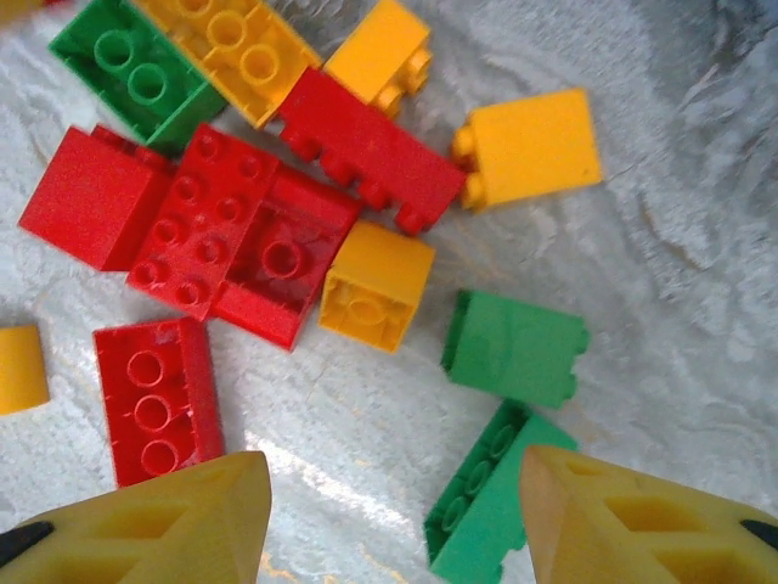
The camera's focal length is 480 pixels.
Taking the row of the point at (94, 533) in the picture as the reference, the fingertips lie above it.
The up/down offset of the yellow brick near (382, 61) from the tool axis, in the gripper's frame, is 7.4 cm up.
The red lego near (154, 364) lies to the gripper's left.
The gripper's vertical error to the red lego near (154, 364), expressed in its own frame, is 2.3 cm down.
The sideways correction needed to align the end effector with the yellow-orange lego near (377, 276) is 0.5 cm to the left.
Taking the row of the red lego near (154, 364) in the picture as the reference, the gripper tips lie below it.
